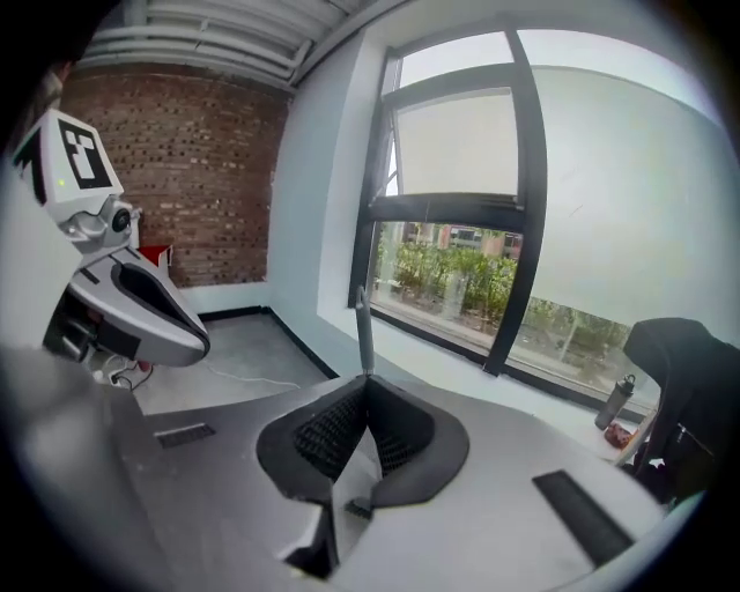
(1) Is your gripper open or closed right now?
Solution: Slightly open at most
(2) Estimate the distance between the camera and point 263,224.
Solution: 1601 mm
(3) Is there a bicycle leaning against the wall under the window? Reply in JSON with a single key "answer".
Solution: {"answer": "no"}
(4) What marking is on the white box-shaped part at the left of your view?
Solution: It has a black square with a blocky white pattern inside, like a fiducial marker.
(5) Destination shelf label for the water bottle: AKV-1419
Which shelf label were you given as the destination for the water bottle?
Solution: The water bottle should go to the shelf labelled AKV-1419.
